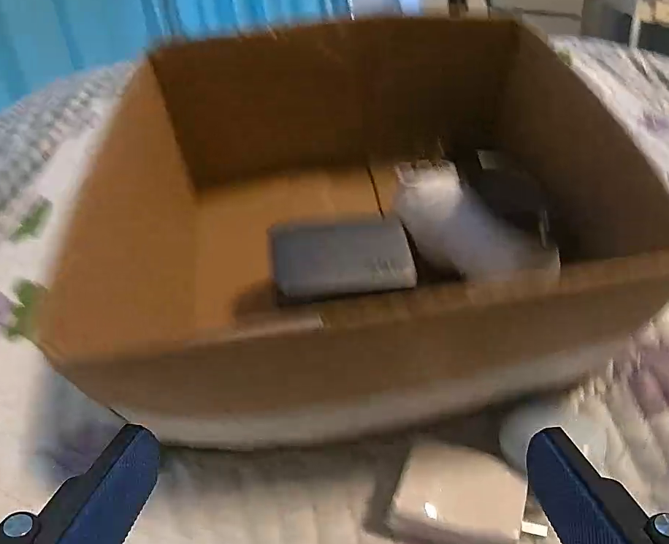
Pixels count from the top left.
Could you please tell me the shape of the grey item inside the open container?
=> Rectangular with rounded corners
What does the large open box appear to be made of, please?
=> It appears to be made of cardboard.
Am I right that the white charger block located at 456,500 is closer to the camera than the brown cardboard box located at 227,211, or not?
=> yes
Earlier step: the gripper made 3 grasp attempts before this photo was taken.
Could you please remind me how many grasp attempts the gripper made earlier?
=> The gripper made 3 grasp attempts earlier.
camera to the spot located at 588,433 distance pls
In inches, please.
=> approximately 5.9 inches
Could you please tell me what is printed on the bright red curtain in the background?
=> The curtain is blue, not red.
